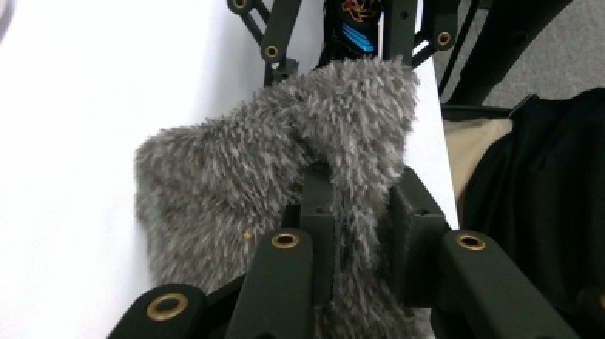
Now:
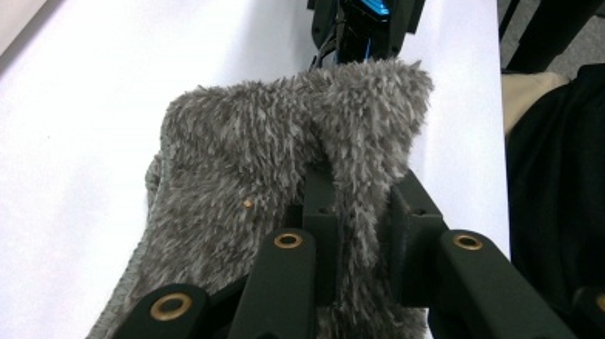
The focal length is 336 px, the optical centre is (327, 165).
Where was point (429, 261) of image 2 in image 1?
on the gripper
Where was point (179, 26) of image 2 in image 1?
[82, 180]
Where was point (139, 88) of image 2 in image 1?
[38, 273]
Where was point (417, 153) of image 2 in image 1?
hidden
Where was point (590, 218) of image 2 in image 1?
[547, 294]
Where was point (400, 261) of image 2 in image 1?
on the gripper
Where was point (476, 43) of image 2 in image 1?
[420, 150]
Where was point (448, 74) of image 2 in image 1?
hidden
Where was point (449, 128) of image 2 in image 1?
hidden
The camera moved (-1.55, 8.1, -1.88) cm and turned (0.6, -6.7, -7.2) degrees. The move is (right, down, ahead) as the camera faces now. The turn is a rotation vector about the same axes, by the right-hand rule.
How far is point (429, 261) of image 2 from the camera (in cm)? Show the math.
In image 1: it moves with the camera, so can't triangulate
Depth by eye ≈ 7.6 cm
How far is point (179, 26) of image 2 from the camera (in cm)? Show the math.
In image 1: (82, 180)
Lens distortion: small
Corrected for the turn = (82, 180) rotated by (-0.6, 6.7, 7.2) degrees = (137, 156)
Parallax in y = 156 - 26 = 130 px
Pixels from centre = 156 - 165 = -9 px
Depth = (focal length · move down - pixels from centre · move ahead) / parallax = (336 · 8.1 - (-9) · (-1.88)) / 130 = (2721.6 - 16.92) / 130 = 2704.68 / 130 = 20.8 cm
